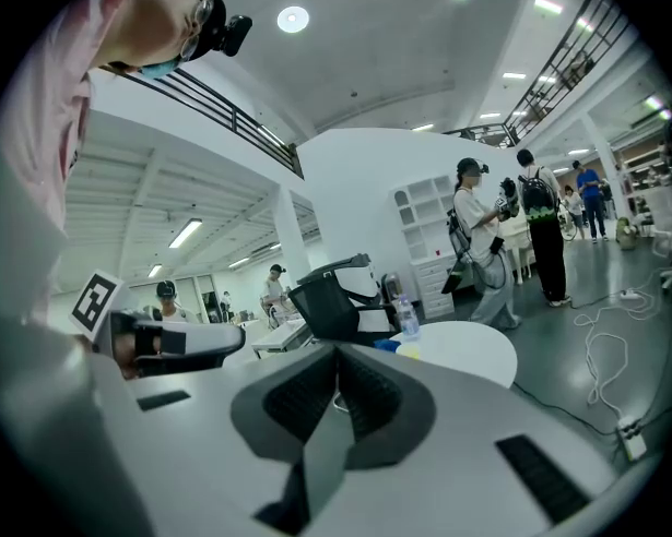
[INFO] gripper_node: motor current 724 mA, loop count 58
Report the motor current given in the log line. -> 724 mA
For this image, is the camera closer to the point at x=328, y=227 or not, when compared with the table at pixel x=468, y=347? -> nope
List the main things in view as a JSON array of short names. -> ["people", "gripper jaws", "round white table", "plastic bottle", "black office chair", "white shelving unit", "backpack", "power strip", "white cables", "railings", "ceiling lights"]
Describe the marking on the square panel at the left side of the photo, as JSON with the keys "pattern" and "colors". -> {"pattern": "blocky square marker, like a fiducial tag", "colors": ["black", "white"]}
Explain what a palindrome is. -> A palindrome is a word or phrase that reads the same forwards and backwards, such as "level".
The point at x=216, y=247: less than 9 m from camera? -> yep
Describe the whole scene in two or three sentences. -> A fisheye view shows a bright indoor space with white walls, a grey floor and upper-level railings. Several people are standing or working around the room, some wearing caps or head-mounted gear. Dark gripper jaws are in the foreground, with a round white table and an office chair beyond them.
